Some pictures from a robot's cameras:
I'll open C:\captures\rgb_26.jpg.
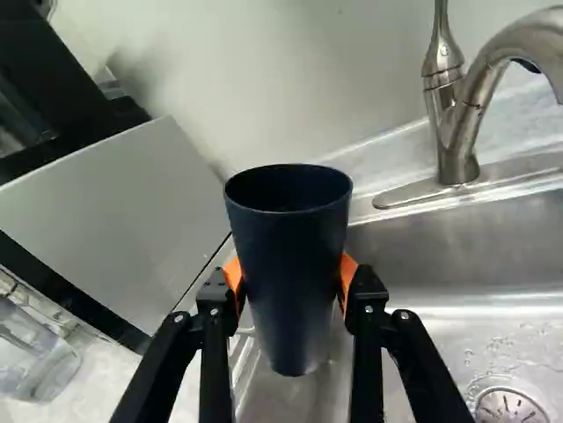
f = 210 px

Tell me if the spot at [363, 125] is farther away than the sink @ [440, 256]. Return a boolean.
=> true
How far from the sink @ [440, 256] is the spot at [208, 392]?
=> 0.400 m
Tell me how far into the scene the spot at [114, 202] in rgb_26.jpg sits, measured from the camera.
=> 0.345 m
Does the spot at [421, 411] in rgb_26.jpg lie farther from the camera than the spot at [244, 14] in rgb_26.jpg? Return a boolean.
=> false
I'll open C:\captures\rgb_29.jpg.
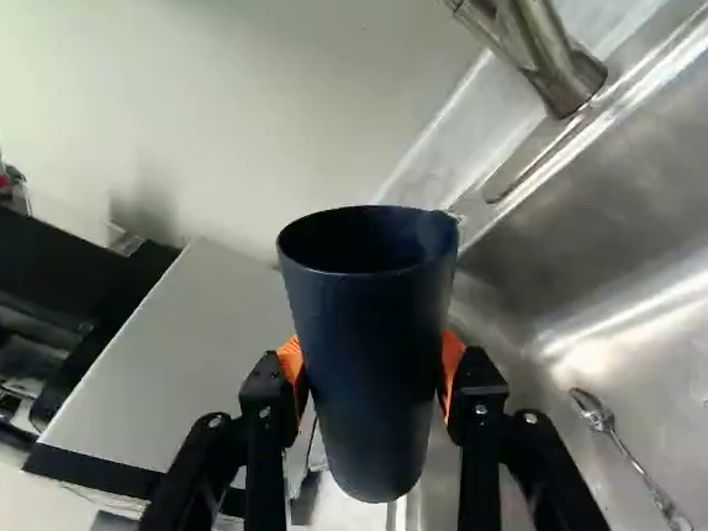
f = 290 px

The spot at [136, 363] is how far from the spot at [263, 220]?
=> 0.312 m
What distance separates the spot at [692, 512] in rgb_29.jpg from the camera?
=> 0.222 m
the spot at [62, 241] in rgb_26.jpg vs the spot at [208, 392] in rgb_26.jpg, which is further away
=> the spot at [62, 241] in rgb_26.jpg
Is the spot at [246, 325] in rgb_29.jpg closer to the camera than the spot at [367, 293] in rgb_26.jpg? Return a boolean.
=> false
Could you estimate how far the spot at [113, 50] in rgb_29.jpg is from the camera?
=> 0.425 m
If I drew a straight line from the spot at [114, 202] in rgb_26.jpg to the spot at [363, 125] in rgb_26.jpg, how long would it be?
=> 0.474 m
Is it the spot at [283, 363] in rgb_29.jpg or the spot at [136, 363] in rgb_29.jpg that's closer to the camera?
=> the spot at [283, 363] in rgb_29.jpg
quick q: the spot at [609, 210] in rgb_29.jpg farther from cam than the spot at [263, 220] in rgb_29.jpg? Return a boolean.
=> false
